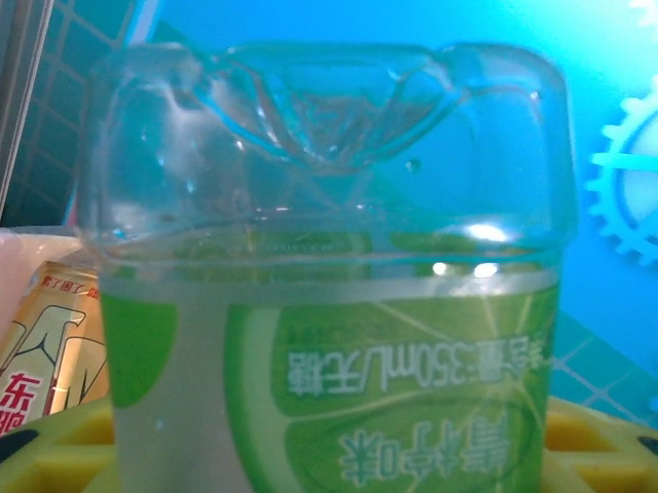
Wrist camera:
Operator: Along the viewing direction, how far away is point (628, 238) in mm? Answer in JSON.
Robot: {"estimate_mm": 240}
Operator: Next: point (535, 464) or point (62, 109), which is closer to the camera? Answer in JSON.
Robot: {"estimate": "point (535, 464)"}
Operator: Which of point (564, 422) and point (649, 240) is the camera farther from? Answer in JSON.
Robot: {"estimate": "point (649, 240)"}
